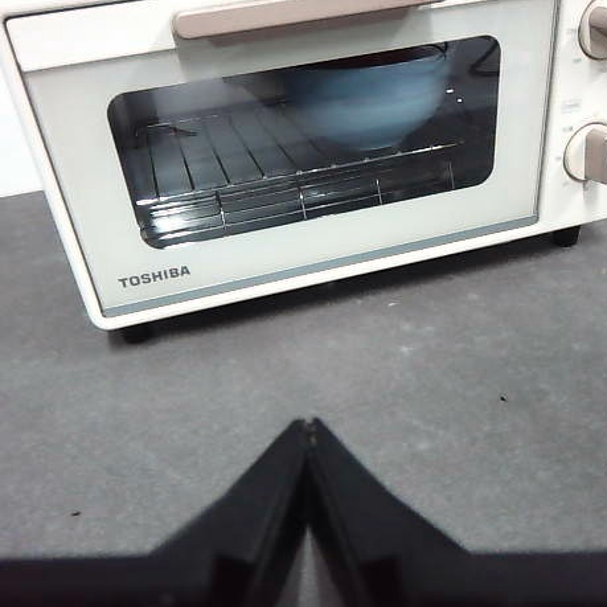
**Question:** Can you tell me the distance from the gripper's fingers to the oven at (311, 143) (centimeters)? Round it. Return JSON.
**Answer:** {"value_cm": 26}

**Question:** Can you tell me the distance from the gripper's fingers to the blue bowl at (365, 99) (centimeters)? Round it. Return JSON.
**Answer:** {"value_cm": 27}

